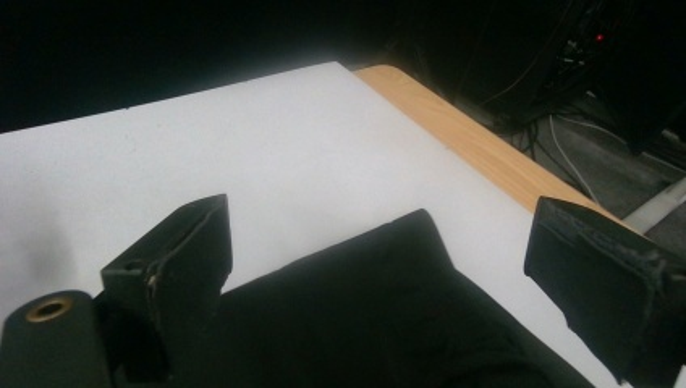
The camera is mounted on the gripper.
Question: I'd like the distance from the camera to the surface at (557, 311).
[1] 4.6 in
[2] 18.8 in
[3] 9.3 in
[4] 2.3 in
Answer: 3

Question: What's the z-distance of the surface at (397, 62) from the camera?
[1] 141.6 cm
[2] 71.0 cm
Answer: 1

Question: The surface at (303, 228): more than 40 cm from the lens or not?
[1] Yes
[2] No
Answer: 2

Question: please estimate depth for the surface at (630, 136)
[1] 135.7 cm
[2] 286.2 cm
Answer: 1

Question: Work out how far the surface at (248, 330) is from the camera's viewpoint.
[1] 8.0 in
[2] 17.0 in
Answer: 1

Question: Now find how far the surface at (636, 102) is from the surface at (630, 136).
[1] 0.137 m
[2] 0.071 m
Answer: 1

